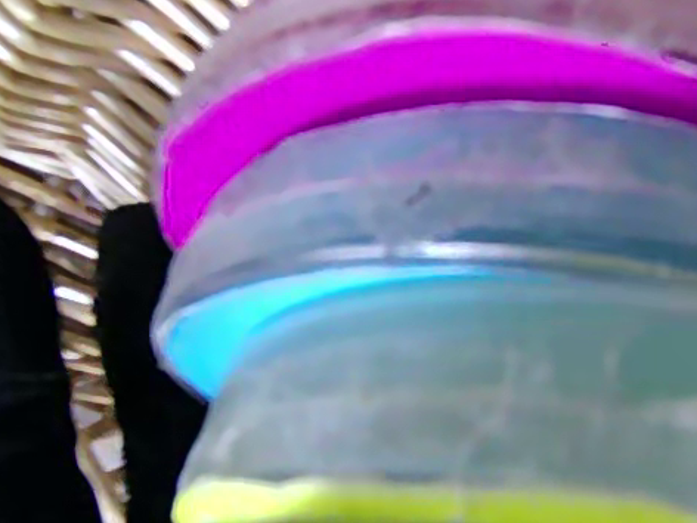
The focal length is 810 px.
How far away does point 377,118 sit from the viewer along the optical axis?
69 millimetres

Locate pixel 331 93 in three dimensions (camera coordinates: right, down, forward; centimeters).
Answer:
(-0.1, -1.5, 7.4)

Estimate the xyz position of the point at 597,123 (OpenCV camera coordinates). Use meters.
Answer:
(0.020, -0.011, 0.062)

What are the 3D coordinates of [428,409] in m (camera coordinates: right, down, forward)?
(0.006, 0.011, 0.058)

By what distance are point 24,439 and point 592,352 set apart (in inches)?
2.66

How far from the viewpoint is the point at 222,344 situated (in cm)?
8.0

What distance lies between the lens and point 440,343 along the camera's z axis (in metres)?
0.059

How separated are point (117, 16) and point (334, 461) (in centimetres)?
6.5

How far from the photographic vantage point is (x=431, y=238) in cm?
6.2

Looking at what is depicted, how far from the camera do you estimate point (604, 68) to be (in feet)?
0.211

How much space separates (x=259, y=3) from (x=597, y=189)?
4.2cm

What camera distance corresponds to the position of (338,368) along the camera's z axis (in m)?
0.063

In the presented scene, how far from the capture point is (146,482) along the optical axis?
9.8 centimetres

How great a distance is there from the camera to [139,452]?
0.325ft

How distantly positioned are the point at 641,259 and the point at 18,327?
0.070 metres

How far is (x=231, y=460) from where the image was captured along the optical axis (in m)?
0.068

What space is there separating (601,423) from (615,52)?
30mm
